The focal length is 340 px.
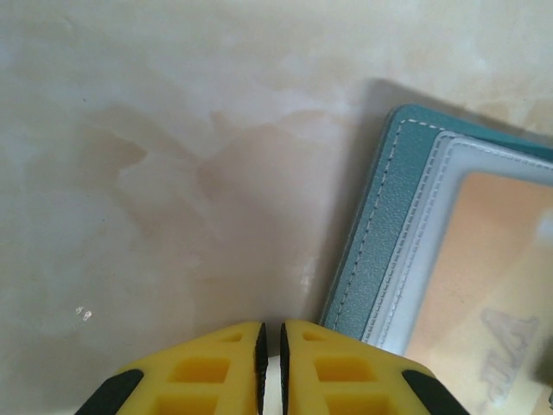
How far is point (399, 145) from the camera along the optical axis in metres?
0.081

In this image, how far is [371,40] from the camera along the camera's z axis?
3.09 inches

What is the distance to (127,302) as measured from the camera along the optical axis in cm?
8.1

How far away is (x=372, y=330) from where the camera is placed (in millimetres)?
93

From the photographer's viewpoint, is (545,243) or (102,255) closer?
(102,255)

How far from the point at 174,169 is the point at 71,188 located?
0.87 inches

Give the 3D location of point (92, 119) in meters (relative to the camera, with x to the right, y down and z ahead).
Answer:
(-0.037, -0.019, 0.070)

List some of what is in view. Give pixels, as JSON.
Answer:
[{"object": "clear sleeve", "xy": [432, 225]}]

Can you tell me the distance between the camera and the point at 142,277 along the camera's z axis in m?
0.081

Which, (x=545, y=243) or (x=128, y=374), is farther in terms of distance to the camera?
(x=545, y=243)

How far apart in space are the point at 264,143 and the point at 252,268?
0.031 meters

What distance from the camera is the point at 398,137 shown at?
8.1 cm

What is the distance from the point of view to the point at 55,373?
0.082 meters

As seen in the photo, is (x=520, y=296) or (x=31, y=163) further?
(x=520, y=296)

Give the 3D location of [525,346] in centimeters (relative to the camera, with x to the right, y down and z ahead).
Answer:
(8.3, 4.4, 10.9)

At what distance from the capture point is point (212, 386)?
59mm

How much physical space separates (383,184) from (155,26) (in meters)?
0.061
